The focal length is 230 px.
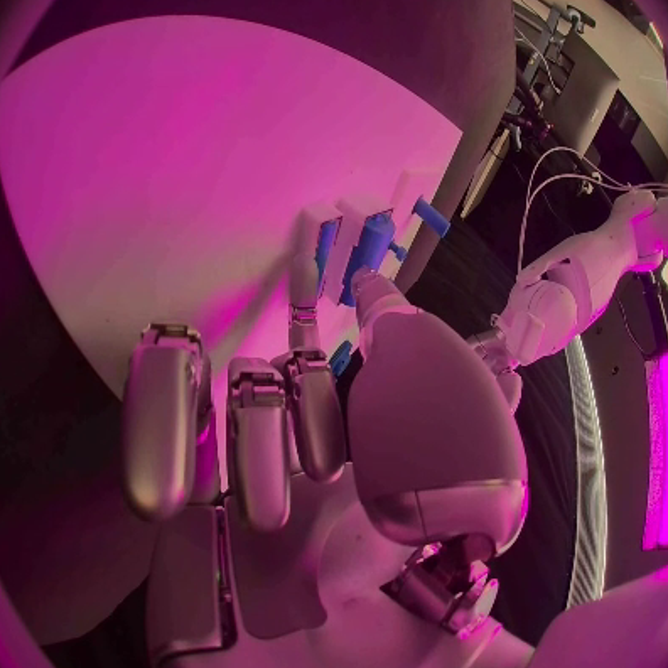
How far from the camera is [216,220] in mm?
78

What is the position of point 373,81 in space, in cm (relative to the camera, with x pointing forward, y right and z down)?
(8.9, 2.0, -10.6)

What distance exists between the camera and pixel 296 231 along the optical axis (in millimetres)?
120

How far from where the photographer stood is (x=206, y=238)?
0.079 meters

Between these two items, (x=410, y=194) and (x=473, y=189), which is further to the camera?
(x=473, y=189)

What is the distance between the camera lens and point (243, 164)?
0.238 feet

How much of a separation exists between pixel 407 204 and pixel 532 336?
8.25 inches

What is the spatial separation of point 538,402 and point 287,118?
1988 mm

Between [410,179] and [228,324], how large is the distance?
7.17 inches

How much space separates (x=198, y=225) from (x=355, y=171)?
0.096 meters

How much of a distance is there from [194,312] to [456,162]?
1.328ft

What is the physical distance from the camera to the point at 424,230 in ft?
1.285

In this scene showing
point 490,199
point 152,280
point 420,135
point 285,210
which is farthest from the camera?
point 490,199

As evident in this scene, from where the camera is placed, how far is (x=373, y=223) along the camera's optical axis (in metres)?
0.137

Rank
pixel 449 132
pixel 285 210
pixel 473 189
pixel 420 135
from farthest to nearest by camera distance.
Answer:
pixel 473 189
pixel 449 132
pixel 420 135
pixel 285 210

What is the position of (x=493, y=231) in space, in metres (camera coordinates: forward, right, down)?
(2.203, 1.902, -0.984)

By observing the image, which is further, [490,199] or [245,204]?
[490,199]

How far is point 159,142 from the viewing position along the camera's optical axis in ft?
0.148

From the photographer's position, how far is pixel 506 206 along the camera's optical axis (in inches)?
79.07

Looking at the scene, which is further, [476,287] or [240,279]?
[476,287]

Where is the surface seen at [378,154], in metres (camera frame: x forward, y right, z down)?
(0.133, 0.030, -0.097)

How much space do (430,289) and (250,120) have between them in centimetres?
137.6

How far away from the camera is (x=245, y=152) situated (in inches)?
2.76
